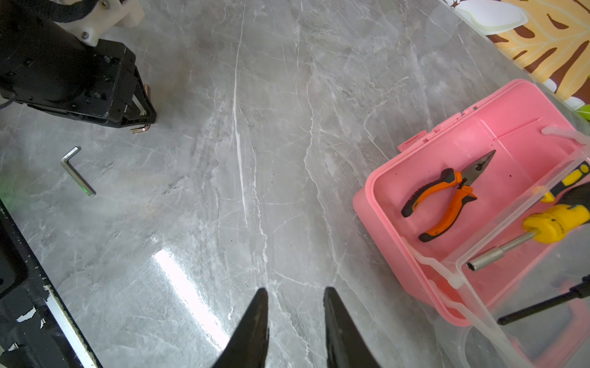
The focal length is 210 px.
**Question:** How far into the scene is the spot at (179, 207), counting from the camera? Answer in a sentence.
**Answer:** It's about 26.4 cm away.

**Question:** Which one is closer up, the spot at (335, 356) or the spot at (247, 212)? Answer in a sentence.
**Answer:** The spot at (335, 356) is nearer.

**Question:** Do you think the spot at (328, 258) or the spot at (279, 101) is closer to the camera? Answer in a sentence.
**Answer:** The closer one is the spot at (328, 258).

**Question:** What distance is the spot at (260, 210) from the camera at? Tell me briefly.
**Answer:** Somewhere near 27.0 cm.

